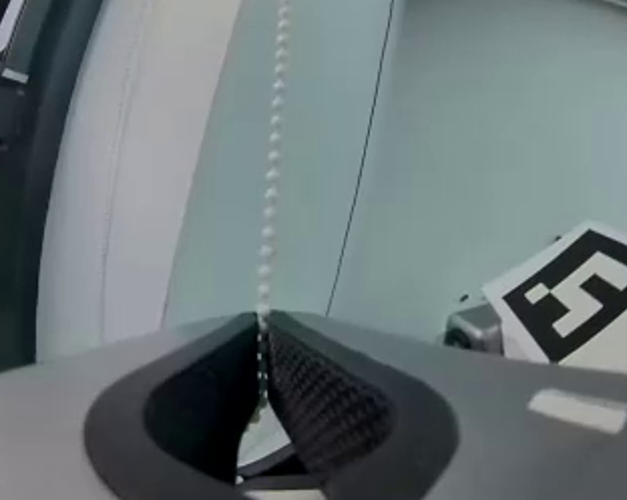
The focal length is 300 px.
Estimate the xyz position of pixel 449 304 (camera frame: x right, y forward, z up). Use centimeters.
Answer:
(70.0, 159.1, -29.8)

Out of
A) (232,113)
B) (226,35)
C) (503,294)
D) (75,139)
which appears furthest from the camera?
(75,139)

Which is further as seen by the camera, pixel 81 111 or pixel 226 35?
pixel 81 111

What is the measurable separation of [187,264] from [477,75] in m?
1.840

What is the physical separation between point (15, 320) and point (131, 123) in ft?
1.093

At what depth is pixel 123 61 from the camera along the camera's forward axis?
0.232 m

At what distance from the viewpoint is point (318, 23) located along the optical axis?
1.156 feet

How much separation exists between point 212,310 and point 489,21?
2070 millimetres

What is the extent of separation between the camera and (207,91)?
0.204m

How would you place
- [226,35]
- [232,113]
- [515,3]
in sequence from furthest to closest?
1. [515,3]
2. [232,113]
3. [226,35]

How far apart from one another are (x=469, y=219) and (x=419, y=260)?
0.337 meters

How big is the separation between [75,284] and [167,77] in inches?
10.09

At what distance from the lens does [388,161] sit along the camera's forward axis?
5.233ft

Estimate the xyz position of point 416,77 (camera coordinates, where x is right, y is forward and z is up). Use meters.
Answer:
(0.614, 1.497, 0.928)

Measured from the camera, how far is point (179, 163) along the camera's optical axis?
8.71 inches

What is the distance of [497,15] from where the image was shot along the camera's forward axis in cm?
134.2

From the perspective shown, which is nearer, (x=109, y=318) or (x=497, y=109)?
(x=109, y=318)

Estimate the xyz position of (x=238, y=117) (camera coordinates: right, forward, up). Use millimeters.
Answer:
(-65, 240, 114)

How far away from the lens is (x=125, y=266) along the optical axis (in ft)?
0.841

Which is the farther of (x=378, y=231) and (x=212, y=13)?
(x=378, y=231)

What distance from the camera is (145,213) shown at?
0.240 m

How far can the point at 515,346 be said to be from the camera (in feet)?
0.358

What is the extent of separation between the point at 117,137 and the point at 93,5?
0.195 m
